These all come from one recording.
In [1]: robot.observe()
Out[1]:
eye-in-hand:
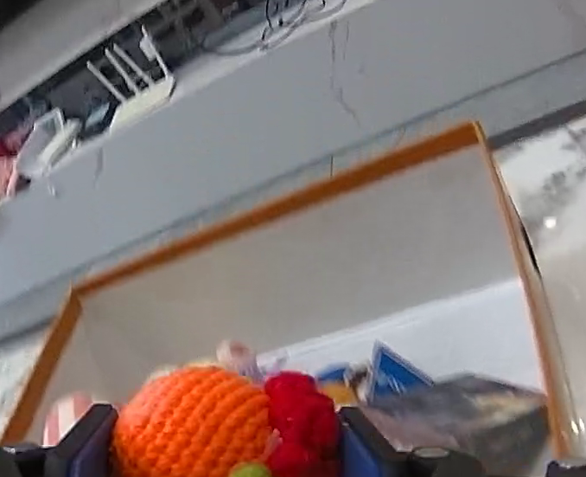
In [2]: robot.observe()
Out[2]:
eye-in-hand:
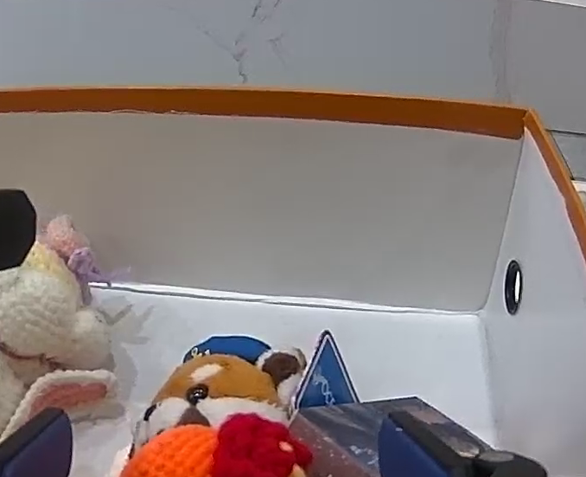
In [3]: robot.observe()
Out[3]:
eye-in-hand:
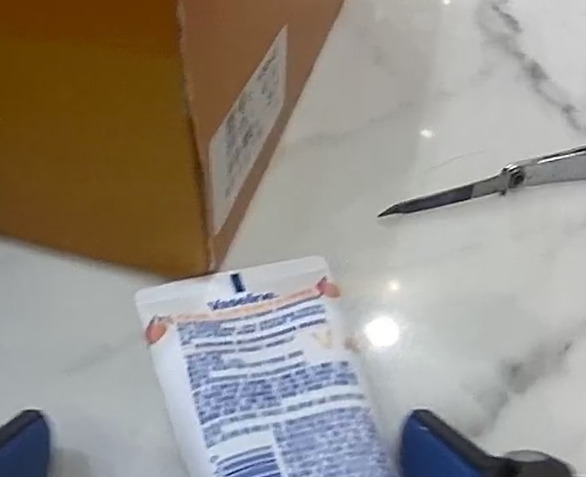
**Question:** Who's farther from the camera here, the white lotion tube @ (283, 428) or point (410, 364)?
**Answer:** point (410, 364)

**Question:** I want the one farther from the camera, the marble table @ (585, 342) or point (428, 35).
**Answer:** point (428, 35)

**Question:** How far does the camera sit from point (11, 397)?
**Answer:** 16.3 cm

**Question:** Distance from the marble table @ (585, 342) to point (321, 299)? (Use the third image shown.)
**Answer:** 8.3 cm

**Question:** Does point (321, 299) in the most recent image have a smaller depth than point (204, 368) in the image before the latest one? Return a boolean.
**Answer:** true

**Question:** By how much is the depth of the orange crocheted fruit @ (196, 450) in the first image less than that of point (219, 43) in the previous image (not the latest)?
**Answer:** 121.4 cm

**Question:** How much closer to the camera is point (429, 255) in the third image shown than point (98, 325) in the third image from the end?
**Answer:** 23.8 cm

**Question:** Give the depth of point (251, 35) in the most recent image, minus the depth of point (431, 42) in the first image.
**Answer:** -118.3 cm

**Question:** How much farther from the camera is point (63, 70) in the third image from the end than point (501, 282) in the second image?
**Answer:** 145.4 cm

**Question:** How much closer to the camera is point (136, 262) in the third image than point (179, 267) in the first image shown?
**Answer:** 21.8 cm

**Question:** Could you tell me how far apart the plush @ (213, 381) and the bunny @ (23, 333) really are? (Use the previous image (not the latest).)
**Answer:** 8.3 cm

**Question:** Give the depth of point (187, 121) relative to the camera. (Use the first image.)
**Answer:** 152.7 cm

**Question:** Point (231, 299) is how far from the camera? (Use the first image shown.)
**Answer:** 41.9 cm

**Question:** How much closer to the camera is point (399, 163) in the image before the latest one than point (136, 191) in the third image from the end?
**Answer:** 138.7 cm

